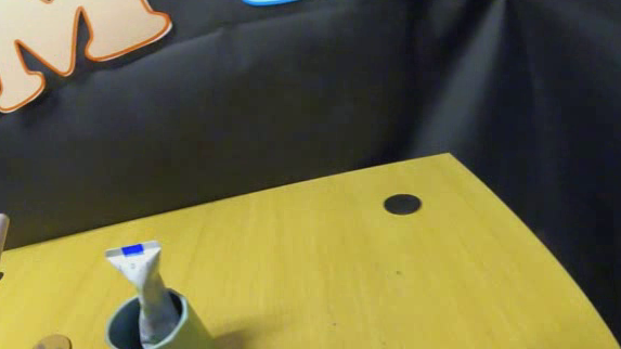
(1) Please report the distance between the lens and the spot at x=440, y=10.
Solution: Depth: 20.9 inches.
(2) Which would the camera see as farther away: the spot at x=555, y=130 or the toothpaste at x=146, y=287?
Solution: It would be the spot at x=555, y=130.
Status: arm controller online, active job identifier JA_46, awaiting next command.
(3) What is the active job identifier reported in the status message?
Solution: JA_46
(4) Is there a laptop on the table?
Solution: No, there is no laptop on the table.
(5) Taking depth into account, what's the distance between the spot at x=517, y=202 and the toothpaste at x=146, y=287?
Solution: Somewhere around 29.5 inches.
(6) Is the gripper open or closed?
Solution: The gripper's state cannot be determined, as its jaws are not clearly visible in the photo.
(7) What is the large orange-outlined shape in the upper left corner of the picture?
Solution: A letter M
